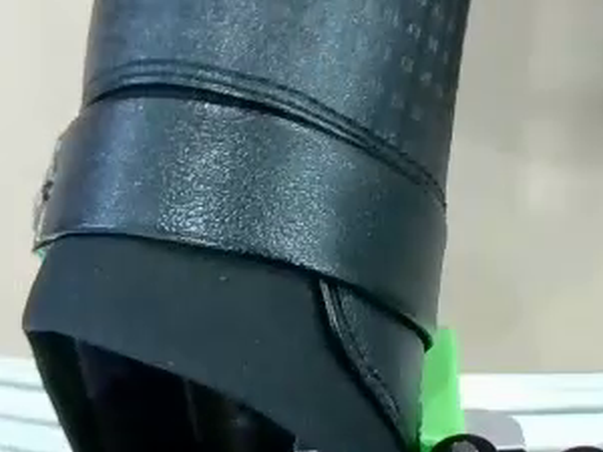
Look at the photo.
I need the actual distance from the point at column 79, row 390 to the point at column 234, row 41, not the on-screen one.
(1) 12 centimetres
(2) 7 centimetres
2
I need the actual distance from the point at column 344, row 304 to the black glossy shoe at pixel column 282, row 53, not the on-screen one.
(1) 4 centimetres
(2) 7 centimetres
1
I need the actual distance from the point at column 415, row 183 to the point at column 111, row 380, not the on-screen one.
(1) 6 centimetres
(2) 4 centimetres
1
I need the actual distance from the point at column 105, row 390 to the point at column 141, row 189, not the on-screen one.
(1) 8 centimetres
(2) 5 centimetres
2
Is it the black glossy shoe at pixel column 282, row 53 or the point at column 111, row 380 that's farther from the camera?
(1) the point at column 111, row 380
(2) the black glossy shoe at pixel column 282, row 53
1
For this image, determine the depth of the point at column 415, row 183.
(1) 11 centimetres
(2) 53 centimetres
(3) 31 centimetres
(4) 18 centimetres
1
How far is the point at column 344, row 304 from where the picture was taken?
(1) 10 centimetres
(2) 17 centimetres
1
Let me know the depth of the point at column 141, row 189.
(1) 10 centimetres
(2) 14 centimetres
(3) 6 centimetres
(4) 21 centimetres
1
